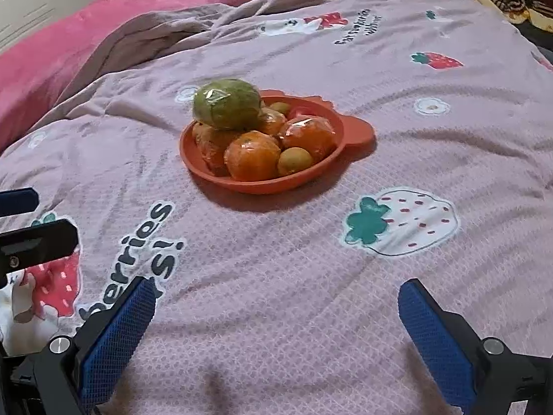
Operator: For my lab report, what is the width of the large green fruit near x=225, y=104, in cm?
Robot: Approximately 5.3 cm
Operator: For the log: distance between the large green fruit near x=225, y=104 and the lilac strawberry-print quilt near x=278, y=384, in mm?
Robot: Approximately 191 mm
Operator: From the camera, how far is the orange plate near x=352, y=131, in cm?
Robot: Approximately 23.0 cm
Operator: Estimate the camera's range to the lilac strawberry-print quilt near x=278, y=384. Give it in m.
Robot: Approximately 0.130 m
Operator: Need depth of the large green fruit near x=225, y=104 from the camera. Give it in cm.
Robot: Approximately 22.2 cm
